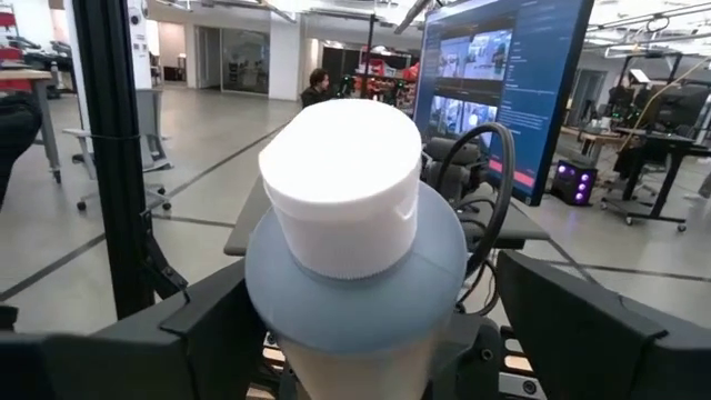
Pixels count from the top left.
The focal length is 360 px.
Operator: how much do we shift the wrist sideways to center the fingers on the round white cap at (342, 183)
Use millimeters.
Robot: Left 12 mm.
Operator: What distance separates the round white cap at (342, 183) from the camera? Use millimeters.
Robot: Around 58 mm.
